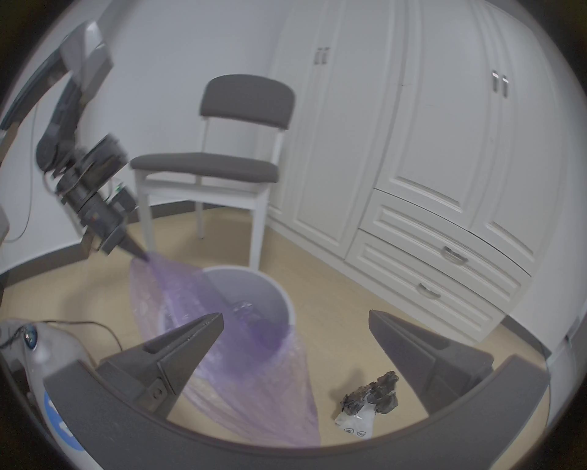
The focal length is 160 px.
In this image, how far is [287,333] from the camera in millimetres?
228

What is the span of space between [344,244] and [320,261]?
0.588 feet

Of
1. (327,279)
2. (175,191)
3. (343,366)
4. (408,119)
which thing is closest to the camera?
(175,191)

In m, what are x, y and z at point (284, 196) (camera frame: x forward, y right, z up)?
(0.914, -0.051, 0.228)

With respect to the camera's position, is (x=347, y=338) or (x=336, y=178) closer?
(x=347, y=338)

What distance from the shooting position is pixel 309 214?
0.833 meters

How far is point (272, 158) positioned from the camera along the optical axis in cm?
62.0

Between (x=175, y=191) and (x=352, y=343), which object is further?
(x=352, y=343)

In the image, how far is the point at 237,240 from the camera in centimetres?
86.0

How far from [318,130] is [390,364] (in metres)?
0.990

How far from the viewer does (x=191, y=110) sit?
27.91 inches

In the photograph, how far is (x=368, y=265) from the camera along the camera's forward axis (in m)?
0.678

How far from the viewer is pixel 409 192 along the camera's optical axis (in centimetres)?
49.9

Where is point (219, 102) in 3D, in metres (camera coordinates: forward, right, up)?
(0.481, -0.294, 0.530)

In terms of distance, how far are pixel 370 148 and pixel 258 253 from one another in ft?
1.900

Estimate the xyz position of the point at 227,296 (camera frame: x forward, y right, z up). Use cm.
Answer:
(34.9, -15.9, -14.6)

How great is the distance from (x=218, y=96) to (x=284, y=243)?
0.801m

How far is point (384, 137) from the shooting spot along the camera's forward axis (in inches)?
19.68

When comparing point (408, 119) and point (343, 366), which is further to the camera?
point (408, 119)

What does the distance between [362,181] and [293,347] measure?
63.0 cm

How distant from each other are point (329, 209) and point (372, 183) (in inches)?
9.16

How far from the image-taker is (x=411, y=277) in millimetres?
555

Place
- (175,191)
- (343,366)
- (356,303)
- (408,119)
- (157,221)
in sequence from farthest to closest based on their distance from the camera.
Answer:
(157,221)
(356,303)
(408,119)
(343,366)
(175,191)
